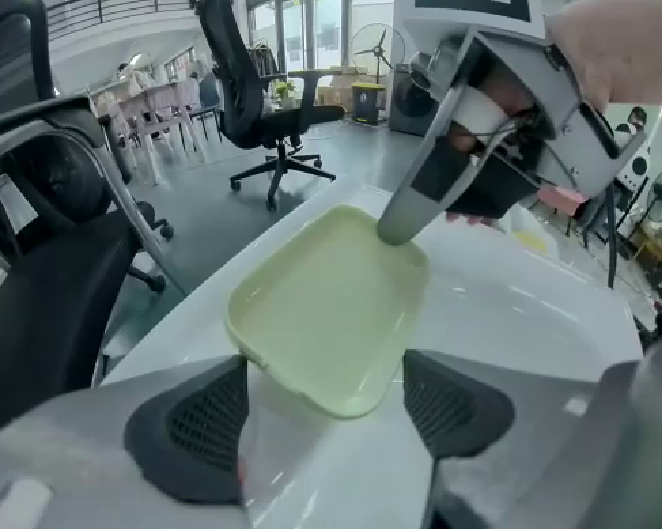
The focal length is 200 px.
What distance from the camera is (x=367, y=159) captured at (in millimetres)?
1518

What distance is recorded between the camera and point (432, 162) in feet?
0.306

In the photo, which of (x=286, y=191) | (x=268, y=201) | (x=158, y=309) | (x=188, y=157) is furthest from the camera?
(x=188, y=157)

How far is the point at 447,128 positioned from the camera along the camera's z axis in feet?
0.266

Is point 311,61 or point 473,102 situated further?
point 311,61

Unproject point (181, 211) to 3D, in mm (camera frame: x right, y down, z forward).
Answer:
(-875, -303, 1007)

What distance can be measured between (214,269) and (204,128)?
8.871ft

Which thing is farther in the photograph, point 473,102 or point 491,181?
point 491,181

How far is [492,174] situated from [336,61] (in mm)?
4277

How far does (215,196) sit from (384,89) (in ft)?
8.378

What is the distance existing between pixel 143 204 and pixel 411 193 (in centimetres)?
44.3

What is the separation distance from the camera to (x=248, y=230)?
0.899 metres

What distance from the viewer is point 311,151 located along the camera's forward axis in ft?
5.253

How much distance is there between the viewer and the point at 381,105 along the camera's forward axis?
231.9cm

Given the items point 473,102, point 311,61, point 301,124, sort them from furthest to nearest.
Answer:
point 311,61
point 301,124
point 473,102

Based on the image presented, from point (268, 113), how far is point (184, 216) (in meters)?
0.718

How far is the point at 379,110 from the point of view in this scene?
2.358 meters

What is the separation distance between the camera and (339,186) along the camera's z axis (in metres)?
0.223

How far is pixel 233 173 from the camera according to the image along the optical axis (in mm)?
1316

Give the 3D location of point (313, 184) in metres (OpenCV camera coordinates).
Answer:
(-0.106, -0.492, 1.192)

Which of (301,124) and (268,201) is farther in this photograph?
(268,201)

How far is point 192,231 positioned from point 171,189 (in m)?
0.672

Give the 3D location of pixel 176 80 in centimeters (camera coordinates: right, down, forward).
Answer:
(-111.6, -131.8, 92.3)
